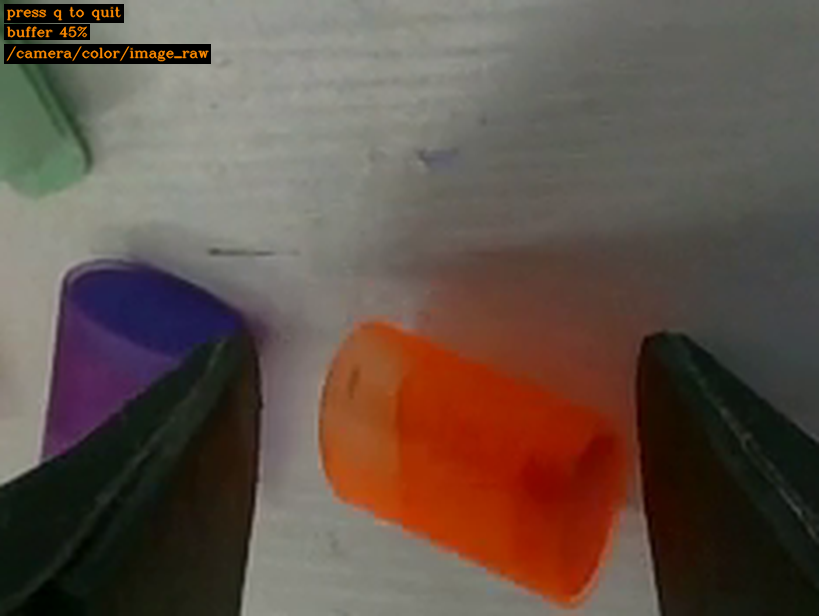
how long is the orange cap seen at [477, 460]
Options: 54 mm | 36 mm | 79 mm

36 mm

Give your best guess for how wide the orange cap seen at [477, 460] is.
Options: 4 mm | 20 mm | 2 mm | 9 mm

20 mm

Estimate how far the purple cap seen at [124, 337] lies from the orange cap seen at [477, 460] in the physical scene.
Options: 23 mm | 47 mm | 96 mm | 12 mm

47 mm

